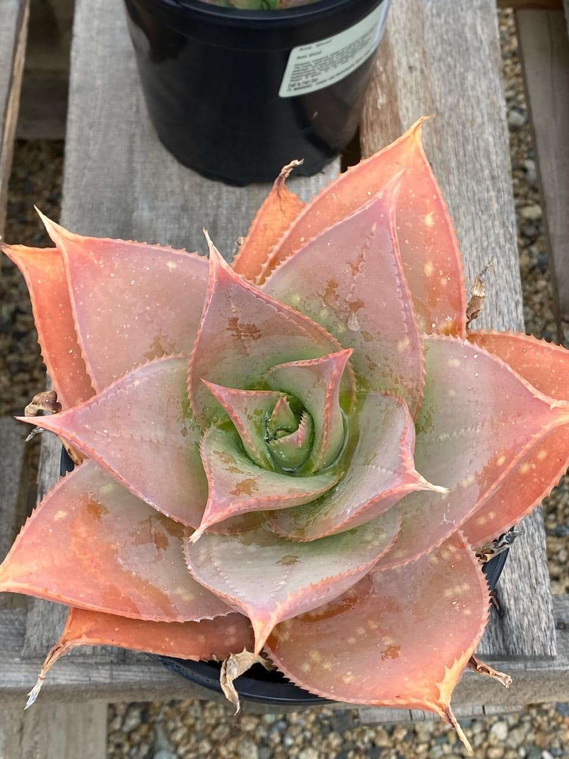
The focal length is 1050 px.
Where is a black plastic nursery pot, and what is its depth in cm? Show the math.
Location: (257, 675)
Opposite edges: (154, 657), (494, 587)
Apparent size = √((494 − 154)² + (657 − 587)²) = 347 px
Physical size ≈ 14.7 cm
Depth = focal length × physical size / apparent size = 1050 × 14.7 / 347 = 44.5 cm
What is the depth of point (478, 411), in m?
0.392
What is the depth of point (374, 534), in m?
0.398
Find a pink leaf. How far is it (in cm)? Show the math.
Location: (360, 296)
Opposite edges: (335, 225), (412, 412)
Apparent size = √((412 − 335)² + (412 − 225)²) = 202 px
Physical size ≈ 7.7 cm
Depth = focal length × physical size / apparent size = 1050 × 7.7 / 202 = 40.0 cm
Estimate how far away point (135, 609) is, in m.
0.399
